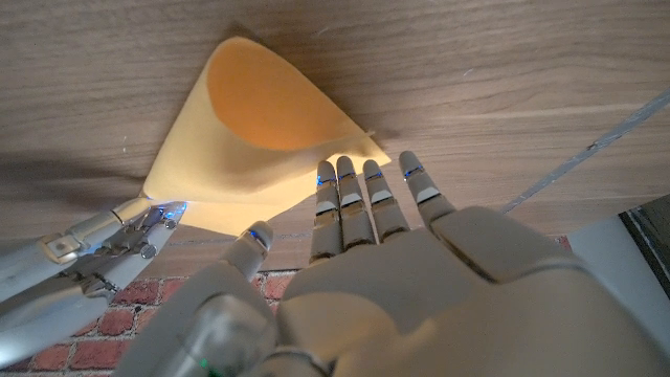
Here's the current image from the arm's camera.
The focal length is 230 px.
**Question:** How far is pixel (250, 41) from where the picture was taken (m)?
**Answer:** approx. 0.134 m

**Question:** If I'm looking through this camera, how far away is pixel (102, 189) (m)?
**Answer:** approx. 0.261 m

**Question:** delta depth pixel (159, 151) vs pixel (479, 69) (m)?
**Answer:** approx. 0.054 m

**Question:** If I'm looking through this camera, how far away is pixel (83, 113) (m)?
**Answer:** approx. 0.173 m

